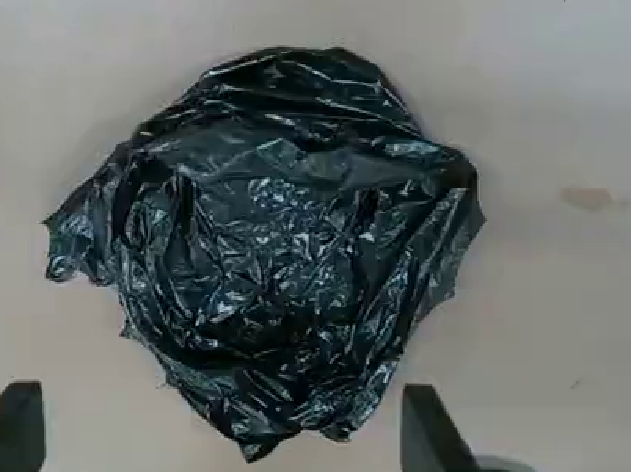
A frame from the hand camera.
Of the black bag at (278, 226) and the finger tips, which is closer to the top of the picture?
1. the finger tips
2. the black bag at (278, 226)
2

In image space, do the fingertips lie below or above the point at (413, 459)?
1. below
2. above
2

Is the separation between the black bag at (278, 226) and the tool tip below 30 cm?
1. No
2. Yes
1

